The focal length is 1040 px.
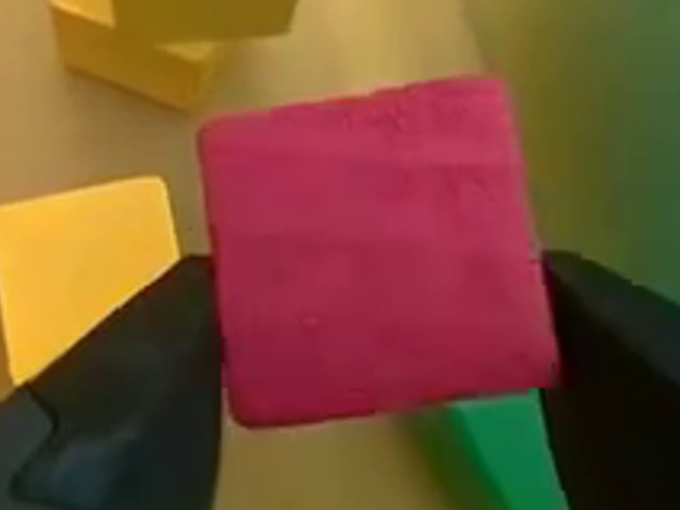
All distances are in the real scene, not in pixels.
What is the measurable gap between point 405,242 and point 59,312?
0.287 feet

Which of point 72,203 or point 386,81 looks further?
point 386,81

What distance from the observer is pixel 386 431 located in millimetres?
202

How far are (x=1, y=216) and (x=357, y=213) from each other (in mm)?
91

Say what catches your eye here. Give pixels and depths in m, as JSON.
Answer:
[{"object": "dark red cube", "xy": [376, 248], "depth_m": 0.093}]

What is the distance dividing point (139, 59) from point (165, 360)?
11.4cm

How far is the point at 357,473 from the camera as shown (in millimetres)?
200

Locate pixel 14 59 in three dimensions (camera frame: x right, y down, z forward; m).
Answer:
(-0.065, -0.039, 0.201)

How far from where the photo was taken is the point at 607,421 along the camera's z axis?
0.090m

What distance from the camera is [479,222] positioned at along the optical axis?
0.308ft

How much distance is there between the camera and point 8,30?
20.1cm

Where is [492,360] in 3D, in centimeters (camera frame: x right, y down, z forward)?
(1.3, 0.9, 9.3)

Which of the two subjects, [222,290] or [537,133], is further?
[537,133]

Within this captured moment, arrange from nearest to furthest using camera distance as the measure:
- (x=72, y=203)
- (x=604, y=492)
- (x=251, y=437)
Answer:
(x=604, y=492)
(x=72, y=203)
(x=251, y=437)

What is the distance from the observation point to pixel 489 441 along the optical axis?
0.175 m

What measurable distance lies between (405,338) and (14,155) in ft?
0.424

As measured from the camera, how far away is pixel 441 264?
93 mm

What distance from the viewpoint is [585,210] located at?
7.76 inches
